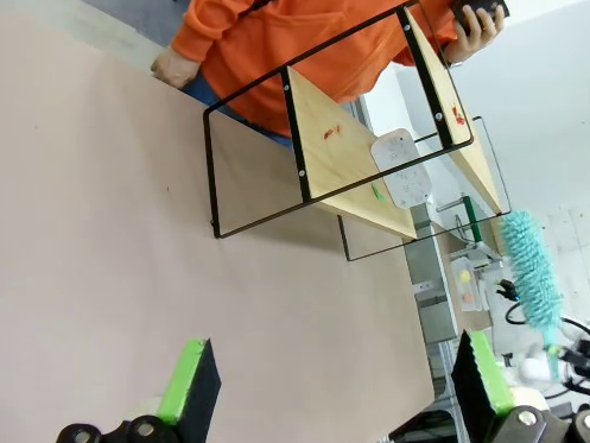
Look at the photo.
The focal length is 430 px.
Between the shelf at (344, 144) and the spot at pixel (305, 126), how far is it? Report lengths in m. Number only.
0.111
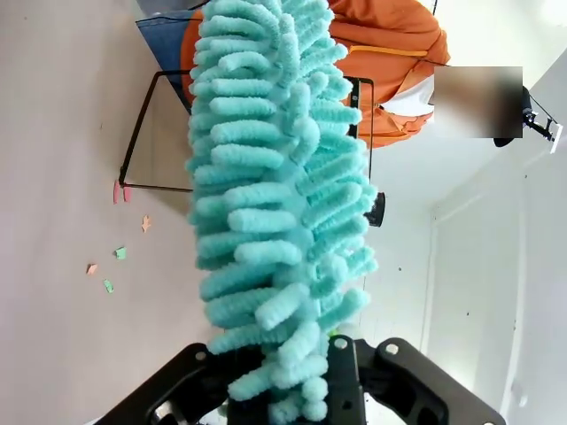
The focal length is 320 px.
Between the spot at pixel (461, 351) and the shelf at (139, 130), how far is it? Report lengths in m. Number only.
2.548
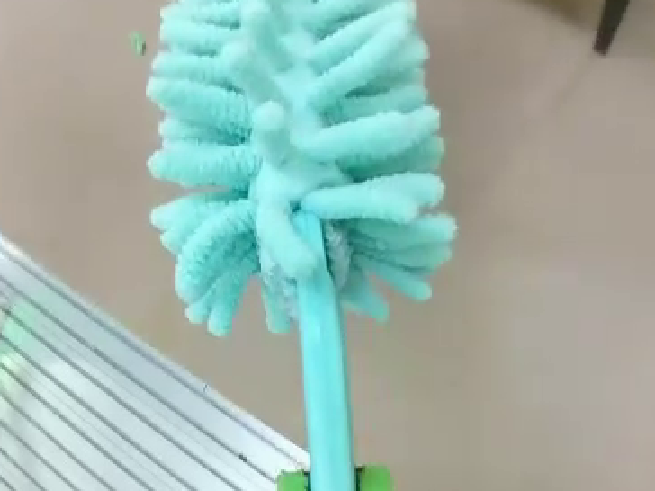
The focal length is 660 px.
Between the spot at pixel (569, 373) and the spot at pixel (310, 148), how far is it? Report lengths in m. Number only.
0.350
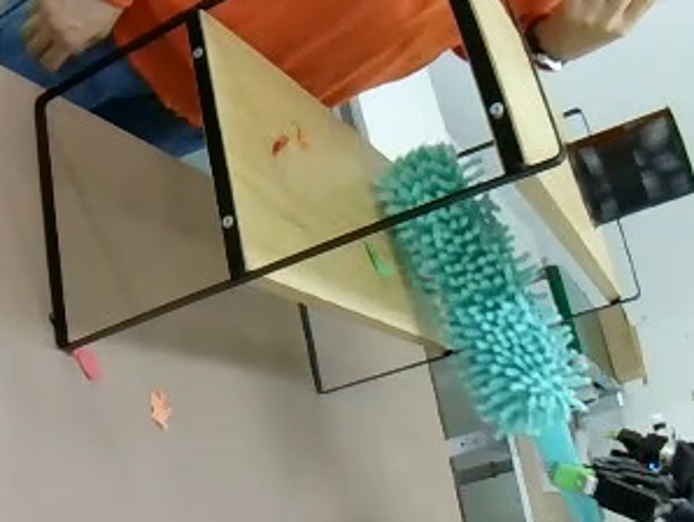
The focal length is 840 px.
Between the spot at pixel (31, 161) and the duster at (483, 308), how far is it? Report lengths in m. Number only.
0.394
